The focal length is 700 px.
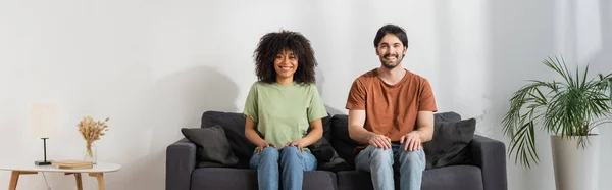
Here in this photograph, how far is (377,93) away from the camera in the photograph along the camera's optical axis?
11.8ft

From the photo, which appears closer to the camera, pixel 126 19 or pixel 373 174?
pixel 373 174

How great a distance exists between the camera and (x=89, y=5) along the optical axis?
4250 millimetres

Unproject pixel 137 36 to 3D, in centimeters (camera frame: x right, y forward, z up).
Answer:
(-102, 426, 36)

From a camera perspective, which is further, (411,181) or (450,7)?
(450,7)

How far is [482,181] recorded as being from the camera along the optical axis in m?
3.42

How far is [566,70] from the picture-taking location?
425 cm

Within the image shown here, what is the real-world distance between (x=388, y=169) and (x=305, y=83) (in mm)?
828

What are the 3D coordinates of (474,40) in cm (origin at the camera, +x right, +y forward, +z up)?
(102, 426, 33)

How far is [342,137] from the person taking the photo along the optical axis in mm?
3893

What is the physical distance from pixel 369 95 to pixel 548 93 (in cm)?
134

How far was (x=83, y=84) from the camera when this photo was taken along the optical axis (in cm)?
428

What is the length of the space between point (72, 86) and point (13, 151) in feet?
1.76

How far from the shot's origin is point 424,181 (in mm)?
3326

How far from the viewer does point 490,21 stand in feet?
14.0

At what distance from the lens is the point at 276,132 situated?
3654mm

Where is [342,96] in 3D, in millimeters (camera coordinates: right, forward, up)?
(219, 4246, -9)

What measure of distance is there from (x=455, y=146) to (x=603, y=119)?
1293 mm

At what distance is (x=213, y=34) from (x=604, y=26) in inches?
93.2

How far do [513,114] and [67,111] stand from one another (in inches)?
107

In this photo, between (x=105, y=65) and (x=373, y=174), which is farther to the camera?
(x=105, y=65)
